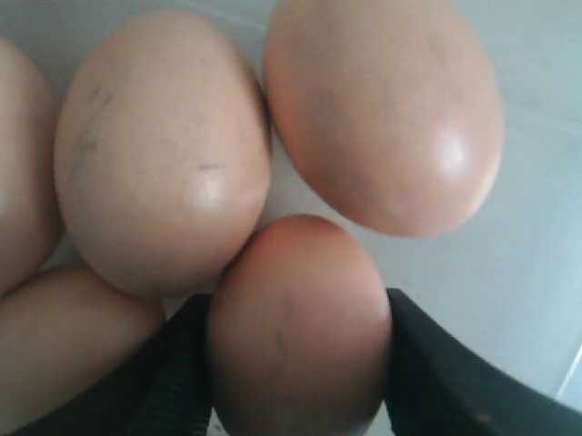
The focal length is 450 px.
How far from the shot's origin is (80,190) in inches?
3.11

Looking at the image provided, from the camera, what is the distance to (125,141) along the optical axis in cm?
7.6

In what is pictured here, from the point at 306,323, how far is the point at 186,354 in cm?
2.5

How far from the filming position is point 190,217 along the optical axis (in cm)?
7.9

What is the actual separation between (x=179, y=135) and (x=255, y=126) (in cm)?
1.7

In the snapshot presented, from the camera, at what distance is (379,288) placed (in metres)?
0.10

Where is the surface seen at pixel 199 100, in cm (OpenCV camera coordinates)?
(-1.6, -1.8, 8.0)

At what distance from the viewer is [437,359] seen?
0.267 ft

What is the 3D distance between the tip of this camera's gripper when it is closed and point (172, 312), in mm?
34

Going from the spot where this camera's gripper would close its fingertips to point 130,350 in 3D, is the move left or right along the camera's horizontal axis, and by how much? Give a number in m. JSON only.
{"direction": "left", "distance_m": 0.034}

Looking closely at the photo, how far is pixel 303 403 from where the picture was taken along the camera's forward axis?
87 millimetres

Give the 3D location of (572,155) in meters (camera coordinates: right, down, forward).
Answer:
(0.079, -0.012, 0.127)

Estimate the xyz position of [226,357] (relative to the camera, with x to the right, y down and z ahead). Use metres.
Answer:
(-0.013, 0.032, 0.091)

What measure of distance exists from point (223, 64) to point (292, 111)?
1.6 centimetres

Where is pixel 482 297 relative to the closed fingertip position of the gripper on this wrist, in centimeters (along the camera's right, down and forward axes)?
(5.5, -0.5, 1.3)

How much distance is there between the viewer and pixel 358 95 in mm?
80

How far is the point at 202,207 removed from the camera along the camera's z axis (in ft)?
0.26

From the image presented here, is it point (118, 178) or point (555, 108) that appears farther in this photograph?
point (555, 108)

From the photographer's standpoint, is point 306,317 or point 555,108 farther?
point 555,108

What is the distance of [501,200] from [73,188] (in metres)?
0.11

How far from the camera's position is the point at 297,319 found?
3.49 inches

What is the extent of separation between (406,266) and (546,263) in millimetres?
41

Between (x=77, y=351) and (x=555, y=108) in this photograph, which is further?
(x=555, y=108)

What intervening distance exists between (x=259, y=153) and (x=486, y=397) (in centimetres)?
5.7
